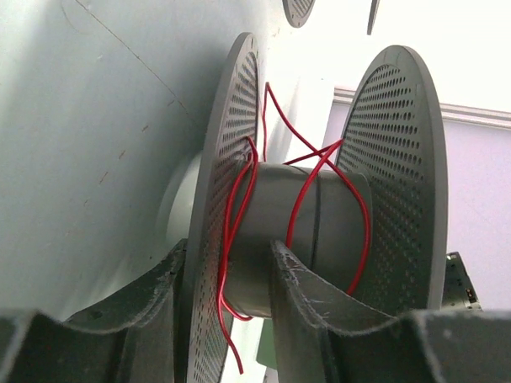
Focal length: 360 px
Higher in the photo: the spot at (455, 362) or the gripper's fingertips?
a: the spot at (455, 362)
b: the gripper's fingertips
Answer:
b: the gripper's fingertips
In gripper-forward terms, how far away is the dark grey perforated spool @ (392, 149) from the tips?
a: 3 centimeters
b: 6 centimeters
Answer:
a: 3 centimeters
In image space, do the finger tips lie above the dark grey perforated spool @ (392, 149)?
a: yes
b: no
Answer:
b: no
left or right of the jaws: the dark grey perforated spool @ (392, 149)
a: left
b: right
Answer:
b: right
